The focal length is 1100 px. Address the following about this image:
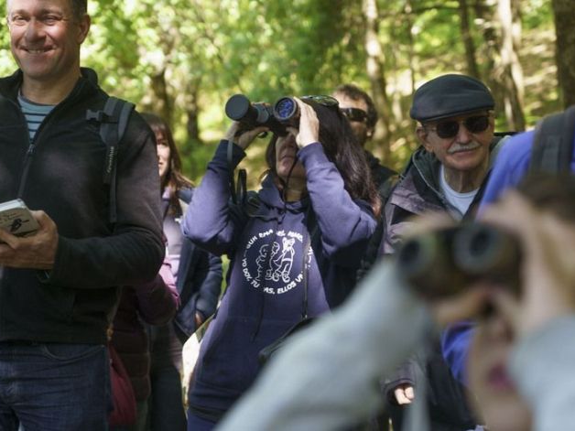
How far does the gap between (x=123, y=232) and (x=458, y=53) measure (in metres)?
28.7

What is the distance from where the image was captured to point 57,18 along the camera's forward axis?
4.41 meters

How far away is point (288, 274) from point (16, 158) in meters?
1.42

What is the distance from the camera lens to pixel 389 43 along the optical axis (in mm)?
25580

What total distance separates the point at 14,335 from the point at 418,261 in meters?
3.09

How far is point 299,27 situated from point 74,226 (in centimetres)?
1412

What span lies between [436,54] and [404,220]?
29.1m

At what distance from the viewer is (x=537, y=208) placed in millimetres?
1221

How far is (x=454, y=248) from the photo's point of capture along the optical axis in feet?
3.74

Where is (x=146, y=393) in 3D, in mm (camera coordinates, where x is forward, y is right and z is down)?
(5936, -762, 961)

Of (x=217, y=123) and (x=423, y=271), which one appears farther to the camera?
(x=217, y=123)

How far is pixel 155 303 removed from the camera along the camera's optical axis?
5577mm

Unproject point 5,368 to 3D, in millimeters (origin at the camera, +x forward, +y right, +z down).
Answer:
(3997, -1025, 555)

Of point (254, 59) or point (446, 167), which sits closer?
point (446, 167)

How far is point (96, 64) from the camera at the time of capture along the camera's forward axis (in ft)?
42.0

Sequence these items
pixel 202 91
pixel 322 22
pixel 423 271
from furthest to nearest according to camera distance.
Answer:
1. pixel 202 91
2. pixel 322 22
3. pixel 423 271

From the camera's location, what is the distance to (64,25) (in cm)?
442

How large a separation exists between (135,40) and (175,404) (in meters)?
8.57

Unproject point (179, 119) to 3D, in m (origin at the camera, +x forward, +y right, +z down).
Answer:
(30.82, -3.01, -2.69)

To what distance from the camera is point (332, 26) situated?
18.1 m

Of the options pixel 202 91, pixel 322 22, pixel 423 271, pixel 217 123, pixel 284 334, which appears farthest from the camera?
pixel 217 123

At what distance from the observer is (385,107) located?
17.6 m

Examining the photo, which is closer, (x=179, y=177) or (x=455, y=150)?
(x=455, y=150)
